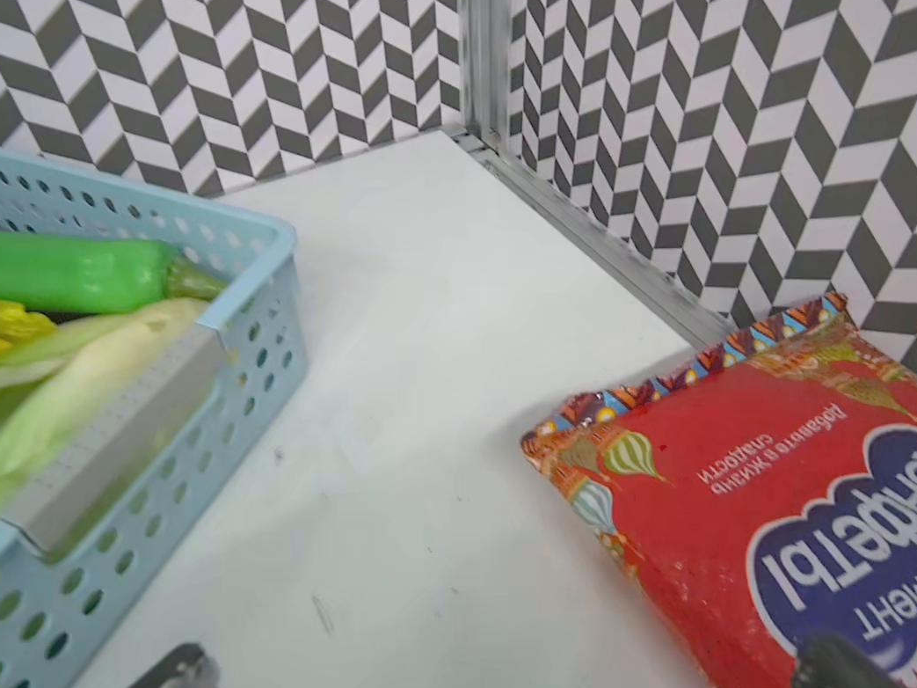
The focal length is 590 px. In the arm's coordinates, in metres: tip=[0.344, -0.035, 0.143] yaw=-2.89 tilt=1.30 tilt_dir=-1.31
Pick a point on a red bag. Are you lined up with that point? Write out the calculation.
Red bag: at (904, 546)
Where the gripper would land if lowered vertically: below the picture
Gap right in the picture ~ 0.146 m
Gap up in the picture ~ 0.066 m
Picture right, in the arm's axes = (cos(yaw), sin(yaw)) = (cos(-2.89), sin(-2.89)) = (-0.969, -0.249)
Picture up, in the arm's axes = (-sin(yaw), cos(yaw)) = (0.249, -0.969)
Move = gap right * picture right + gap up * picture up = 0.146 * (-0.969, -0.249) + 0.066 * (0.249, -0.969) = (-0.125, -0.100) m
Goal = tip + move = (0.344, -0.035) + (-0.125, -0.100) = (0.219, -0.135) m
Distance to move = sqrt((-0.125)**2 + (-0.100)**2) = 0.160 m
Lined up (within 0.02 m)? 0.160 >= 0.02, so no
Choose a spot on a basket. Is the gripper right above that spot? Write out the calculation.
Basket: at (18, 172)
Where the gripper would land if lowered vertically: below the picture
Gap right in the picture ~ -0.238 m
Gap up in the picture ~ 0.239 m
Picture right, in the arm's axes = (cos(yaw), sin(yaw)) = (cos(-2.89), sin(-2.89)) = (-0.969, -0.249)
Picture up, in the arm's axes = (-sin(yaw), cos(yaw)) = (0.249, -0.969)
Move = gap right * picture right + gap up * picture up = -0.238 * (-0.969, -0.249) + 0.239 * (0.249, -0.969) = (0.290, -0.172) m
Goal = tip + move = (0.344, -0.035) + (0.290, -0.172) = (0.634, -0.207) m
Distance to move = sqrt(0.290**2 + (-0.172)**2) = 0.337 m
Lined up (within 0.02 m)? 0.337 >= 0.02, so no
